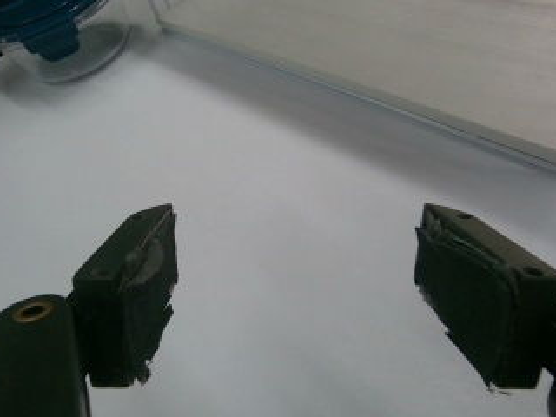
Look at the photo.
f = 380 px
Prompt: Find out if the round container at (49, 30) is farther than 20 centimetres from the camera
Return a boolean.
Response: true

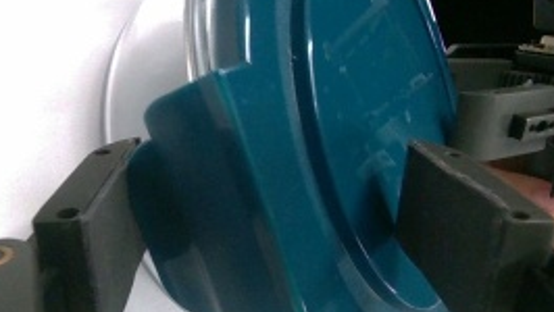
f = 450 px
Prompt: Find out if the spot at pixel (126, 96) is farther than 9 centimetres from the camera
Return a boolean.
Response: true

